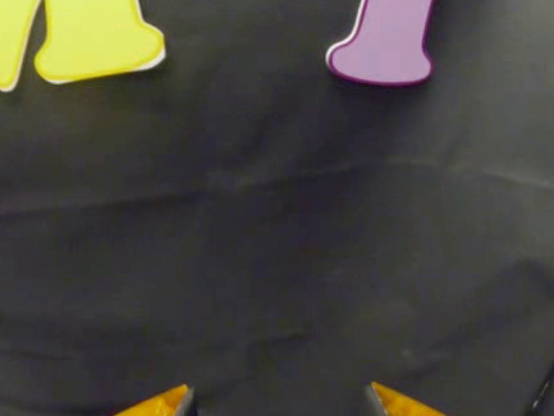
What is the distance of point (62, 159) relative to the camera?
43.2 cm

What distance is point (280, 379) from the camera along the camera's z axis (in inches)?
22.22

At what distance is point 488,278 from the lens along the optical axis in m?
0.496

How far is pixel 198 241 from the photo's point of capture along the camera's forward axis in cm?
49.1

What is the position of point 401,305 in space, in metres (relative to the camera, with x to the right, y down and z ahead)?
(0.169, 0.151, 0.530)

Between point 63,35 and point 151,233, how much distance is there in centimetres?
28.9

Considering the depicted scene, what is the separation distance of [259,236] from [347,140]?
16.6 cm

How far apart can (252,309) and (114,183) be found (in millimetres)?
255

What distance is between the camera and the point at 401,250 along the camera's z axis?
19.93 inches

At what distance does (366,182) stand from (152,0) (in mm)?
336

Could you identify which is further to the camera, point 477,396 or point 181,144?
point 477,396

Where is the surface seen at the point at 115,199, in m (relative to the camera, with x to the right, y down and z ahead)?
(-0.189, -0.014, 0.460)

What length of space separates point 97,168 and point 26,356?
39.2cm

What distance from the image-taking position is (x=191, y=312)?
526 millimetres

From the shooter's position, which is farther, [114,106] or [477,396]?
[477,396]

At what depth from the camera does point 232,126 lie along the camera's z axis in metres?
0.436

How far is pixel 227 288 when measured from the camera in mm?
518

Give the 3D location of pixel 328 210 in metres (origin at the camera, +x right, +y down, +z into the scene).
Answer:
(0.061, 0.003, 0.488)

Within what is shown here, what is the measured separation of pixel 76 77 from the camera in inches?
15.32

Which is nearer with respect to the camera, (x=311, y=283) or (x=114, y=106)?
(x=114, y=106)

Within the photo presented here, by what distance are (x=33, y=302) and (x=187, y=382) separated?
0.267 metres
